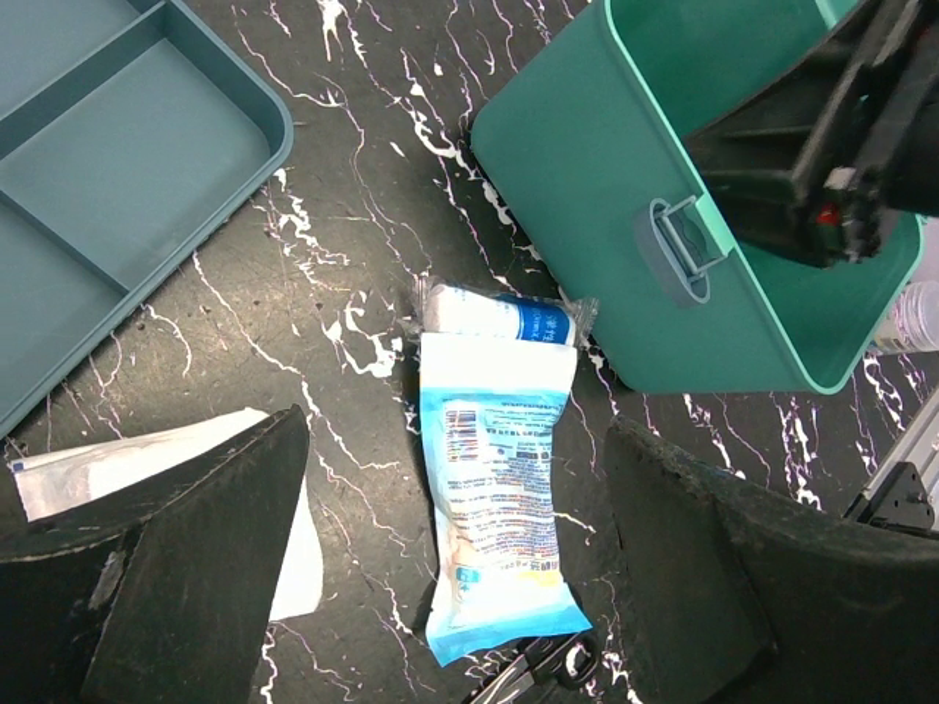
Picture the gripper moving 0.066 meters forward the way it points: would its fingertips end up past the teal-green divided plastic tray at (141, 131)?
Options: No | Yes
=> No
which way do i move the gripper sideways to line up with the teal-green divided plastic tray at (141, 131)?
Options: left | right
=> left
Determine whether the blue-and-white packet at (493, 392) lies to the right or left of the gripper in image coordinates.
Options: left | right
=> right
